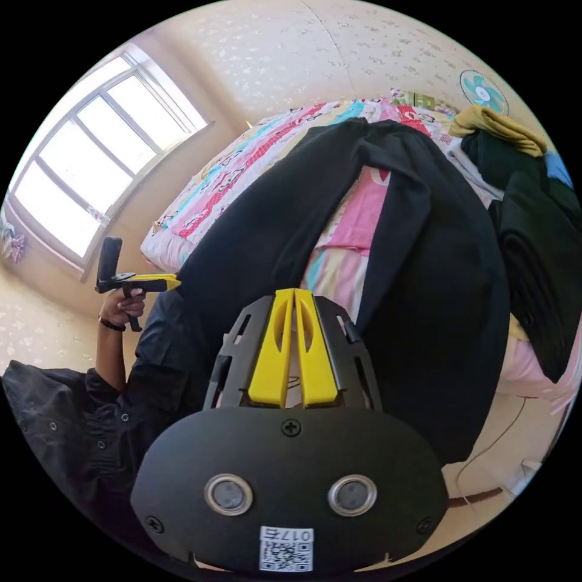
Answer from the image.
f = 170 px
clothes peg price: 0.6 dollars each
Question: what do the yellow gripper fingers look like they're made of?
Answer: they look like they're made of plastic.

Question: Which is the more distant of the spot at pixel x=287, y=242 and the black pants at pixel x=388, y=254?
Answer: the spot at pixel x=287, y=242

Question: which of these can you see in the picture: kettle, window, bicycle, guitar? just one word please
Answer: window

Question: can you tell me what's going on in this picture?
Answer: a fisheye view of a bedroom where a gripper with yellow fingers is in front of a pair of black pants laid on a colorful bed, with someone holding another gripper at the left.

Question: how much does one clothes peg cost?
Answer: 0.6 dollars

